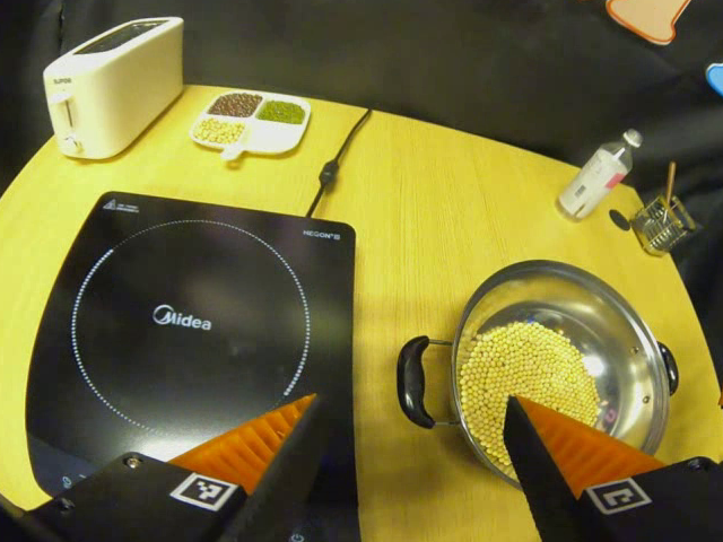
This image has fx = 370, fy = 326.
depth from camera for the small bottle
No need to be exact.
16 inches.
Depth reading at the cooktop at (x=193, y=349)? No need to be exact.
9 inches.
Can you estimate how far point (x=268, y=82) is from point (x=164, y=449)? No need to be exact.
23 inches.
How far back from the lens is point (x=445, y=9)? No need to be exact.
14 inches.
